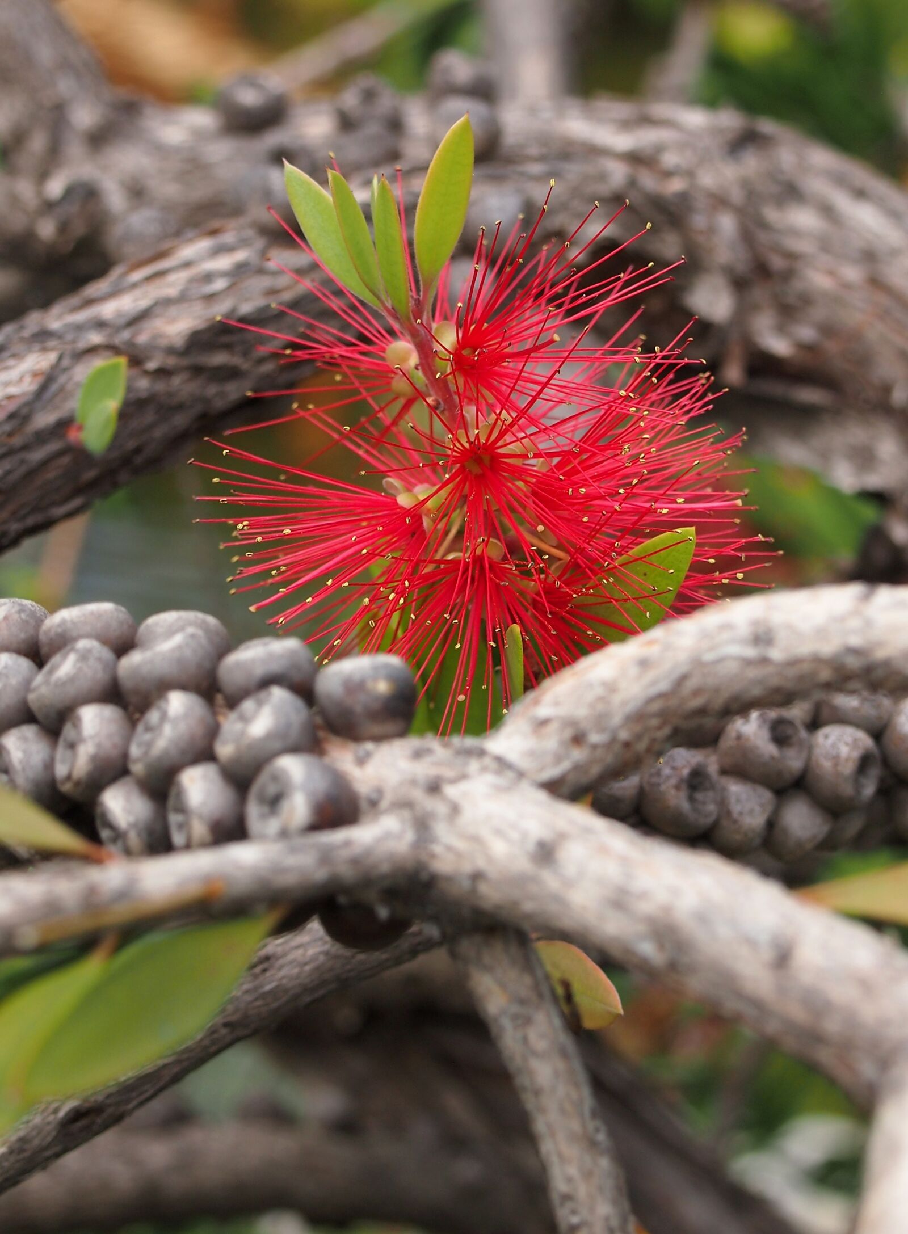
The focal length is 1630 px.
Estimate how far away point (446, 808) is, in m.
0.104
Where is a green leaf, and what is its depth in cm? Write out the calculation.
Position in the image: (144, 1005)
Edges: (26, 1096), (273, 913)
Apparent span = sqrt((273 - 26)^2 + (1096 - 913)^2) = 307 px
True span: about 1.8 cm
Depth = focal length * true span / apparent span = 1630 * 1.8 / 307 = 9.6 cm
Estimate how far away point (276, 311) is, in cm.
18.7
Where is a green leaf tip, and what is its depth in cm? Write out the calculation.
Position in the image: (443, 202)
Edges: (423, 294), (465, 115)
Apparent span = sqrt((465 - 423)^2 + (294 - 115)^2) = 184 px
True span: about 1.4 cm
Depth = focal length * true span / apparent span = 1630 * 1.4 / 184 = 12.4 cm
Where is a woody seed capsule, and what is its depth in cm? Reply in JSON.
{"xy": [299, 799], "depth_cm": 10.3}
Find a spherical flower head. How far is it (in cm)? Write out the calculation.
Position in the image: (491, 467)
Edges: (235, 526), (708, 412)
Apparent span = sqrt((708 - 235)^2 + (526 - 412)^2) = 487 px
True span: about 4.6 cm
Depth = focal length * true span / apparent span = 1630 * 4.6 / 487 = 15.4 cm
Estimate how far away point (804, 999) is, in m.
0.092
